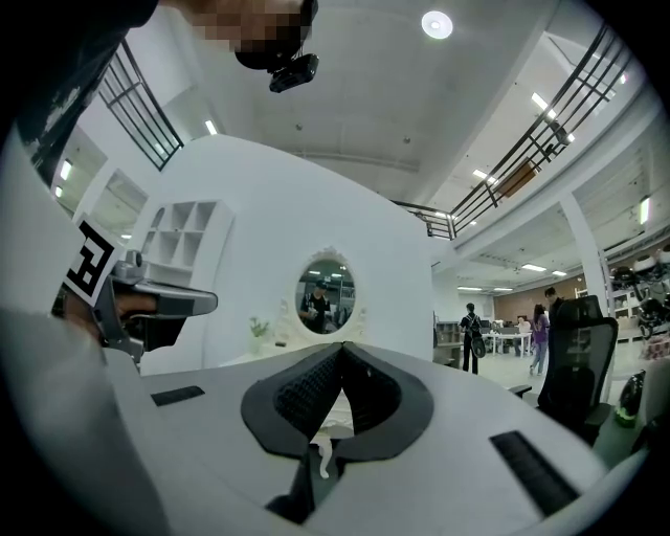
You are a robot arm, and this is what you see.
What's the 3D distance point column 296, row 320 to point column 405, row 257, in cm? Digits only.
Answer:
100.3
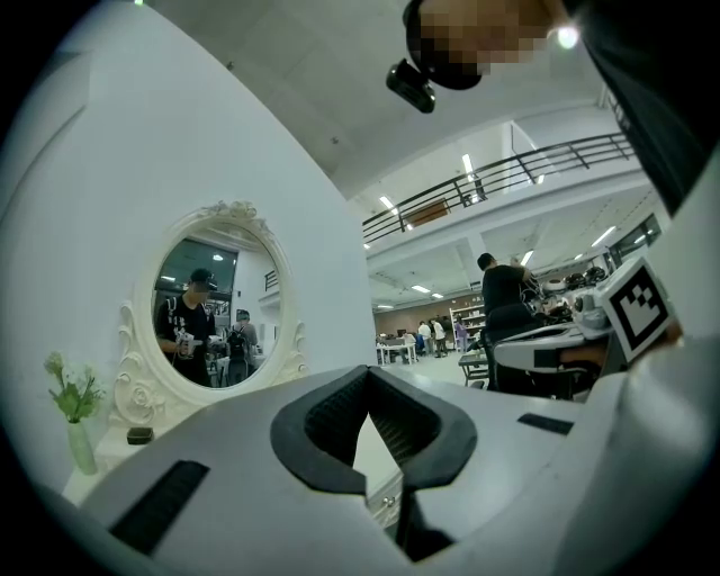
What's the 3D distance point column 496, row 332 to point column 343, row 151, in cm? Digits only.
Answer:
514.7
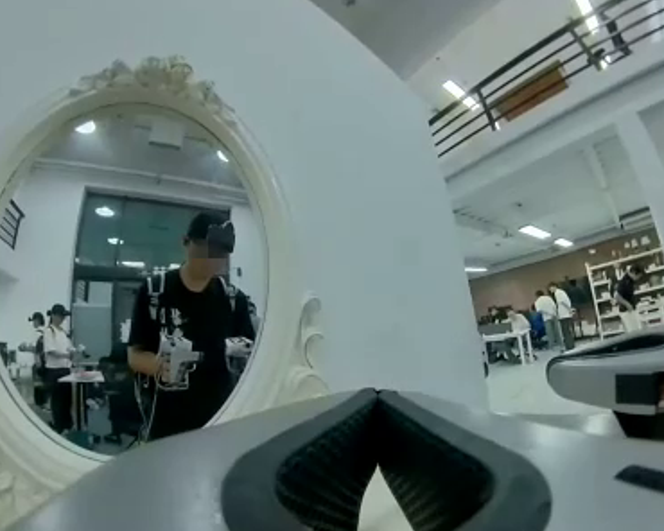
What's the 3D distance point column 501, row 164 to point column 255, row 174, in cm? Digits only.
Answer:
275.2
